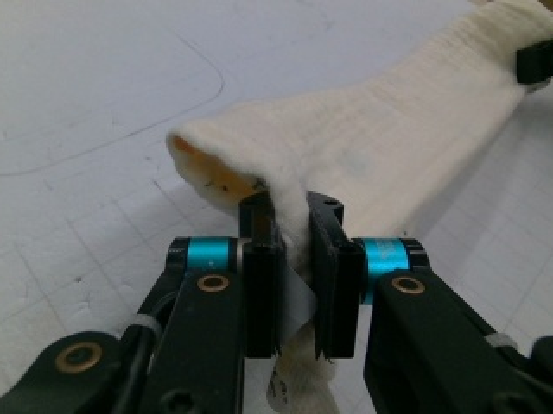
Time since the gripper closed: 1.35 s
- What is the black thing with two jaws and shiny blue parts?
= A robotic gripper
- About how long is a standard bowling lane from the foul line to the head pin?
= It is about 18.3 metres, or 60 feet, from the foul line to the head pin.
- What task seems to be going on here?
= A robot seems to be handling a soft piece of fabric, perhaps to open it, spread it or fold it.
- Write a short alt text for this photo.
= A black robotic gripper with bright blue parts pinches a piece of cream fabric above a pale surface marked with lines.
- the depth at the point at x=42, y=104 (inches)? A rough figure will do. Just the number.
= 7
- Pixel x=177, y=269 is how far from the camera (inches)? A rough figure will do. Just the number.
= 3
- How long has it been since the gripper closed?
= It has been 1.35 seconds since the gripper closed.
